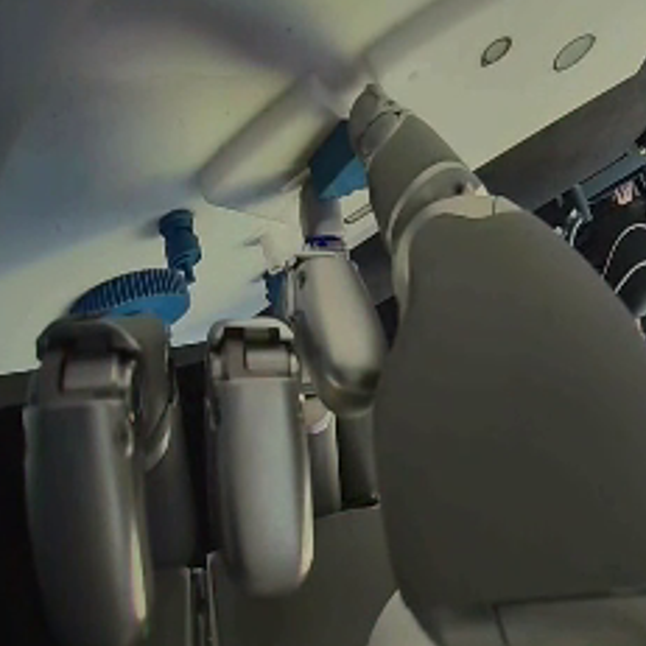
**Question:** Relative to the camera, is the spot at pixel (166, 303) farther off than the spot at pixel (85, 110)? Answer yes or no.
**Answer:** yes

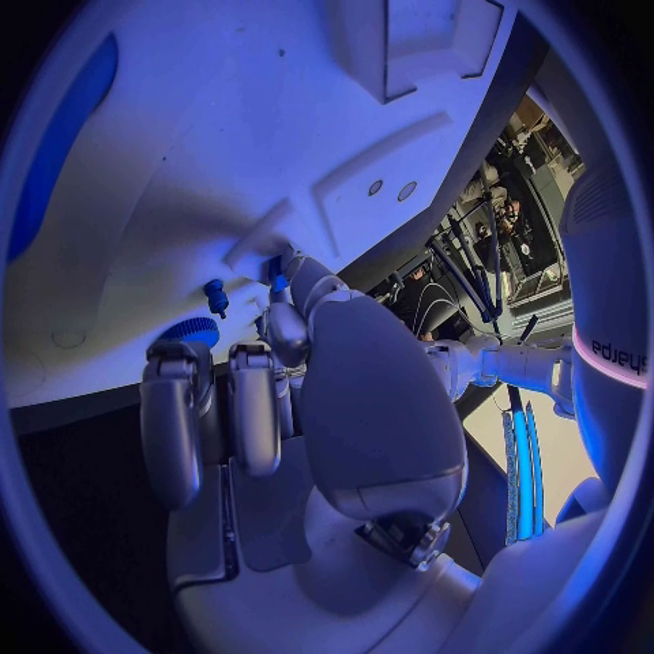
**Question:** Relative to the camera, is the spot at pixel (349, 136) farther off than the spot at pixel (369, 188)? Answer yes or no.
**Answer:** no

